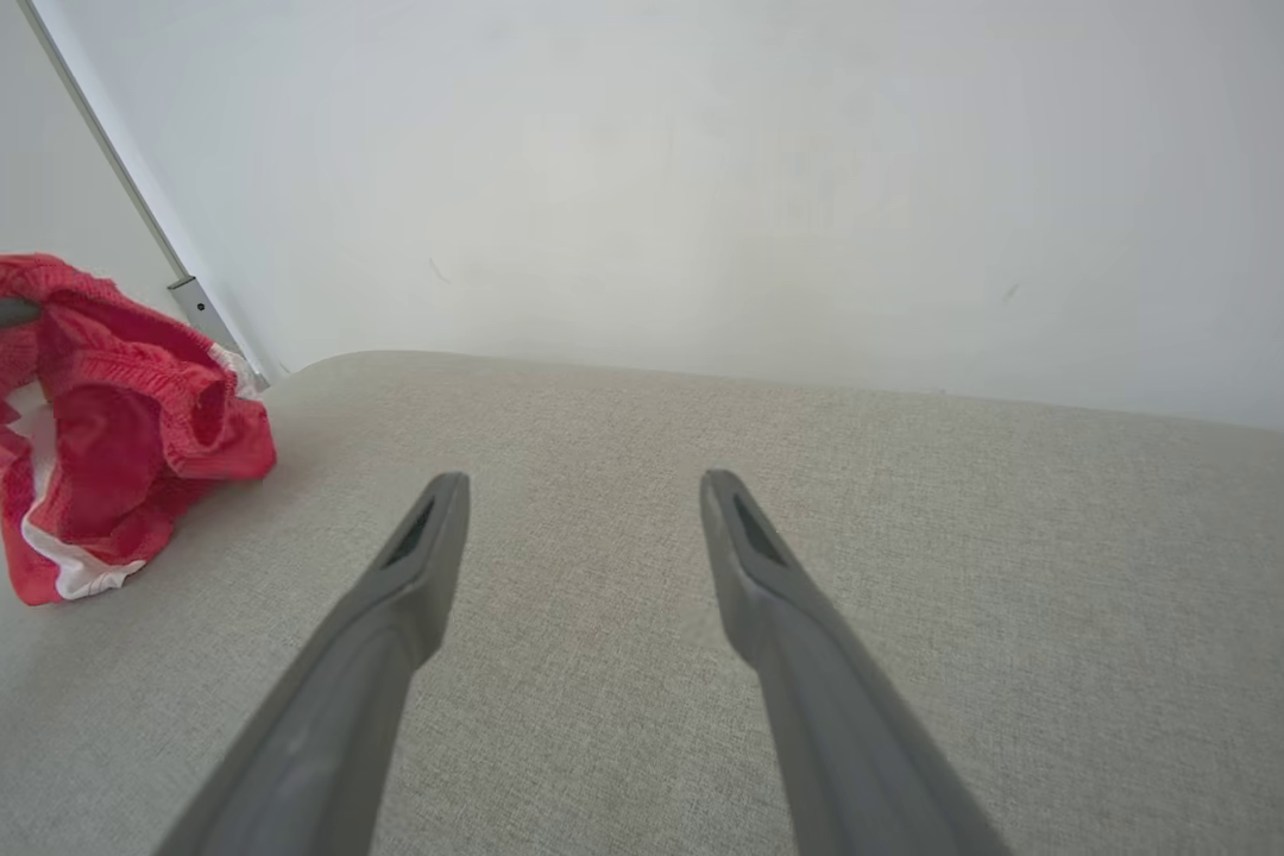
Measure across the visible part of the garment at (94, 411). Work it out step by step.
Physical span: about 18.1 cm
Edges: (8, 256), (166, 541)
Span in pixels = sqrt((166 - 8)^2 + (541 - 256)^2) = 326 px
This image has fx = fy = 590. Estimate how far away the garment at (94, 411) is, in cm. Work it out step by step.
Distance from the camera = focal length * physical span / span in pixels = 590 * 18.1 / 326 = 32.8 cm
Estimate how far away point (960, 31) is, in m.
0.353
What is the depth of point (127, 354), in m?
0.301
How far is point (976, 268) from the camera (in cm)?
42.7
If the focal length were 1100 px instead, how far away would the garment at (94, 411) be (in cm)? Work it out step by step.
Distance from the camera = focal length * physical span / span in pixels = 1100 * 18.1 / 326 = 61.1 cm
